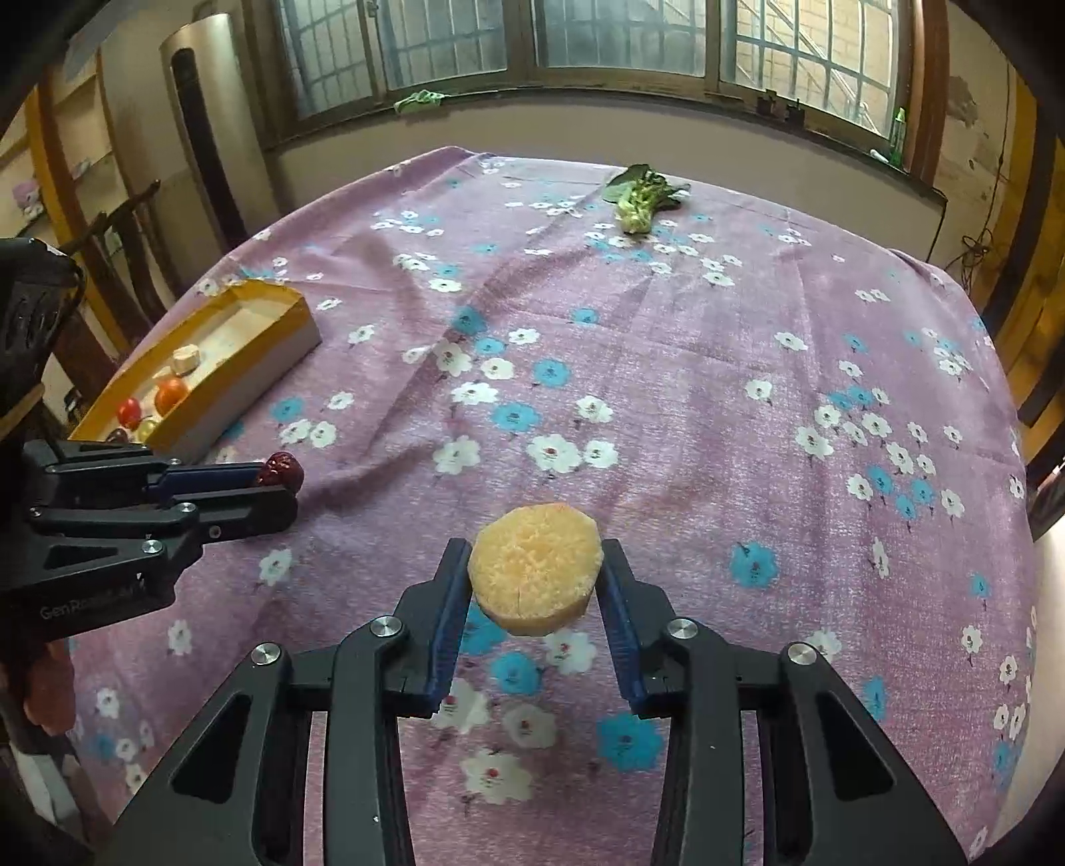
How far is the yellow-rimmed tray from where the picture was taken?
a. 23.1 centimetres b. 37.2 centimetres
a
Find the distance between the purple floral cloth and the camera.
a. 21.6 centimetres b. 15.2 centimetres c. 10.7 centimetres d. 30.8 centimetres
a
So how far away from us is the pale round chunk at <534, 563> in this picture?
a. 2.6 centimetres b. 10.4 centimetres c. 5.2 centimetres
b
Measure the width of the pale round chunk at <534, 563> from the image.
a. 3.6 centimetres b. 1.8 centimetres c. 0.9 centimetres d. 6.9 centimetres
a
